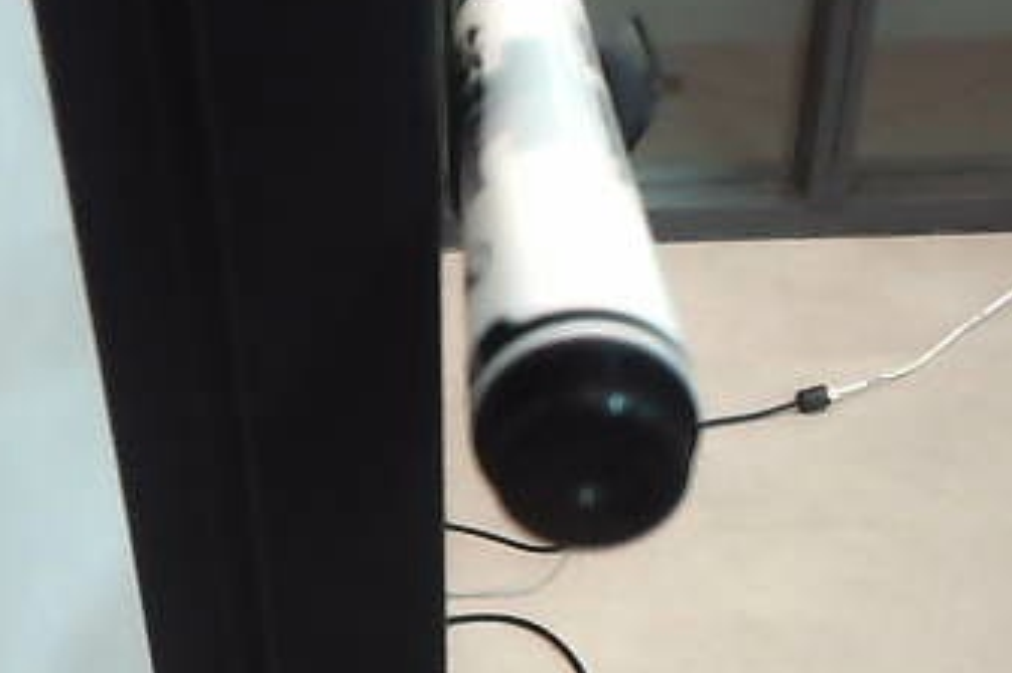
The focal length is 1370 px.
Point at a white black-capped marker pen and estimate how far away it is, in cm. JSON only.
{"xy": [557, 245], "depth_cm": 9.6}
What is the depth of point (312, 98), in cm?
11.6
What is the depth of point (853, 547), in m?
1.364
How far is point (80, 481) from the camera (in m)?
0.156
